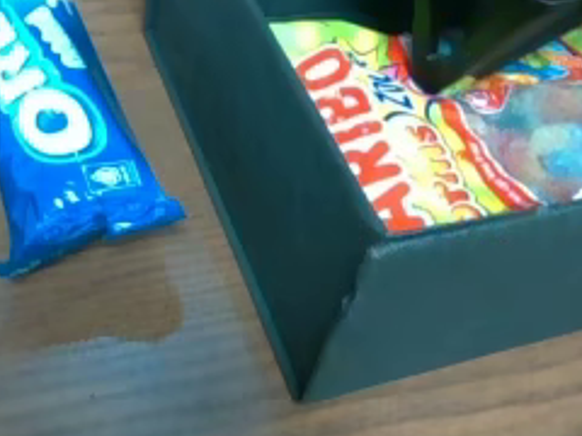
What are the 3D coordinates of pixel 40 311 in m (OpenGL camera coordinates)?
(-0.078, -0.029, -0.238)

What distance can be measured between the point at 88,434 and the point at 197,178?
105 millimetres

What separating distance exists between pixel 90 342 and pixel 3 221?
0.056 m

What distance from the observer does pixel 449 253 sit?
0.629ft

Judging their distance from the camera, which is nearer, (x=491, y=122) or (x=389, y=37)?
(x=491, y=122)

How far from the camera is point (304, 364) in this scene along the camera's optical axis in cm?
22.8

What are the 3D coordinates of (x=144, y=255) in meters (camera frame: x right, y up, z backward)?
(-0.049, -0.013, -0.260)

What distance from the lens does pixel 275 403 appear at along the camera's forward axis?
0.236 m

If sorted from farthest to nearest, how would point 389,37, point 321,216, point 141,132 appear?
1. point 389,37
2. point 141,132
3. point 321,216

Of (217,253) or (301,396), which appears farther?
(217,253)

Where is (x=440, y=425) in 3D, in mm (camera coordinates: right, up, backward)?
(44, -62, -243)

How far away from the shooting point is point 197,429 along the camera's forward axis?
0.738 ft

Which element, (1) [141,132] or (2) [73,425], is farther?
(1) [141,132]

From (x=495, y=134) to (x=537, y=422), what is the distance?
10.6 cm

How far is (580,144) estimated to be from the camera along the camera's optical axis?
304 mm

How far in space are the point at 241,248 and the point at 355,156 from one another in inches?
2.08

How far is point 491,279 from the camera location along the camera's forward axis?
0.212 metres

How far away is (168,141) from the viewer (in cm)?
29.5

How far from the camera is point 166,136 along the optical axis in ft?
0.971

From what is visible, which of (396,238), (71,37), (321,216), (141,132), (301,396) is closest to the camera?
(396,238)

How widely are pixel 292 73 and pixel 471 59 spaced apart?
102 millimetres

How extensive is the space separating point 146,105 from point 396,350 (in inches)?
5.59

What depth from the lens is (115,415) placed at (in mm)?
222
